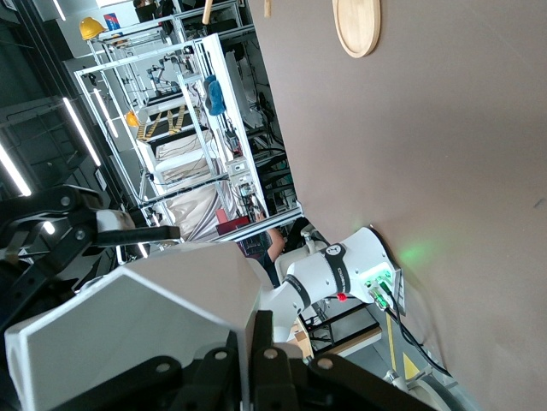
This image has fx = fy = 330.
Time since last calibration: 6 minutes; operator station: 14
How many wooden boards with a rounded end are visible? Just one.
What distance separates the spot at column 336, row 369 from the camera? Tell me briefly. 11 centimetres.
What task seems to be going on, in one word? Robotics
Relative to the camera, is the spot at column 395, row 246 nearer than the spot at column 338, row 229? Yes.
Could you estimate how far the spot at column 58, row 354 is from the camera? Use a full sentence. The camera is 13 centimetres from the spot at column 58, row 354.
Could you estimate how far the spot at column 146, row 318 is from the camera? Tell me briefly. Roughly 16 centimetres.
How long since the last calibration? It has been 6 minutes since the last calibration.
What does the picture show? A tilted view from a robot's wrist shows a plain tabletop with a wooden item near its edge, a white robot arm with a green light, and a metal frame full of equipment in the background.
